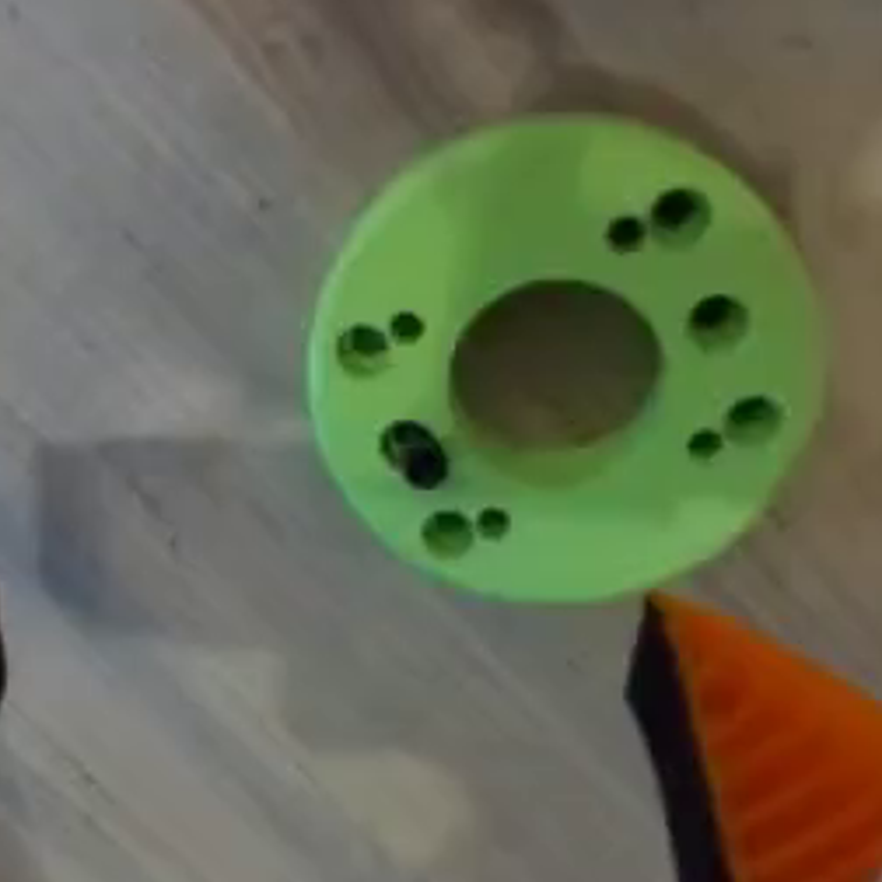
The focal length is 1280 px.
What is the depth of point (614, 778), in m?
0.283
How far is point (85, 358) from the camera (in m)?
0.256
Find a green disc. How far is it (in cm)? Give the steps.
Position in the image: (586, 201)
Edge pixels: (309, 358), (820, 358)
Apparent size = 820 - 309 = 511 px
Actual size ≈ 8.8 cm
Distance from the camera = focal length × actual size / apparent size = 1280 × 8.8 / 511 = 22.0 cm
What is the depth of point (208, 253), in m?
0.243
